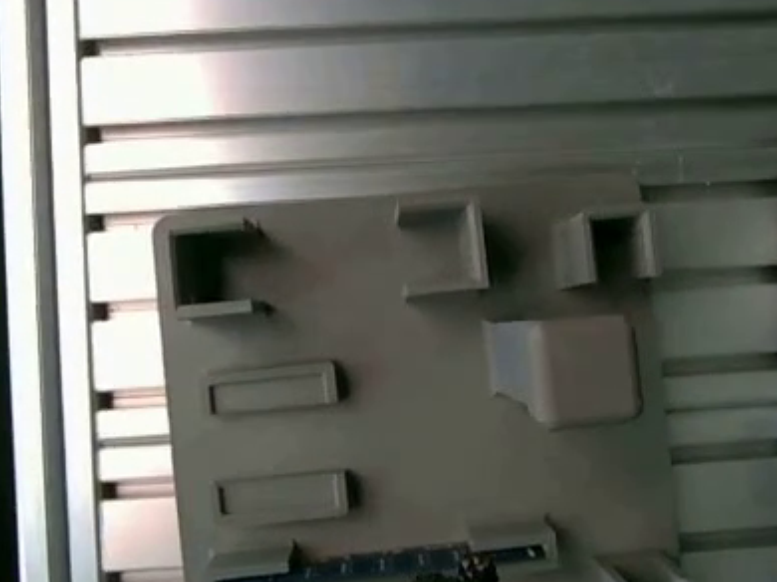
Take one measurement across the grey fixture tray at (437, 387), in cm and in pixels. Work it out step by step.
True size ~ 21.5 cm
Edges: (175, 455), (662, 408)
Apparent size = sqrt((662 - 175)**2 + (455 - 408)**2) = 489 px
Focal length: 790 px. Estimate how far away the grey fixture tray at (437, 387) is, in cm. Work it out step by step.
Depth = focal length * true size / apparent size = 790 * 21.5 / 489 = 34.7 cm
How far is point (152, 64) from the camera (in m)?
0.356
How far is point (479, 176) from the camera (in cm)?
35.7
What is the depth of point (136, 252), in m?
0.353
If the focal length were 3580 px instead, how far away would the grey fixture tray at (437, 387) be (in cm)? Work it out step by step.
Depth = focal length * true size / apparent size = 3580 * 21.5 / 489 = 157.4 cm
